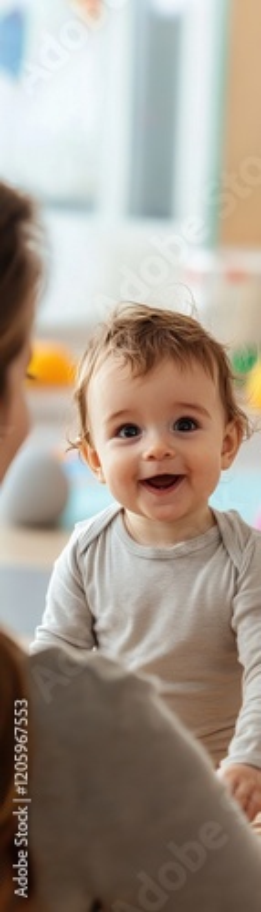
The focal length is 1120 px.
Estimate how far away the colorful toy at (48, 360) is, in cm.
716.1
